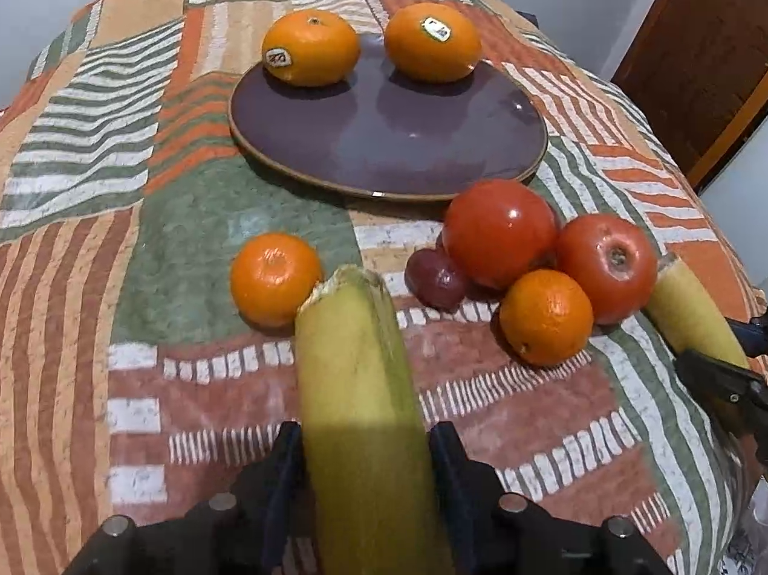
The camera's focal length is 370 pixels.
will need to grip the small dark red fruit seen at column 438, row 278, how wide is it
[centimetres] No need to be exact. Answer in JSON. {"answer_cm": 3}
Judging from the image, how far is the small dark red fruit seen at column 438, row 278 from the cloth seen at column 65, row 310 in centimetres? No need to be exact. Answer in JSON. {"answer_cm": 16}
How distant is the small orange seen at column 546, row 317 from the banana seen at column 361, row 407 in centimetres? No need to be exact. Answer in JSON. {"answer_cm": 7}
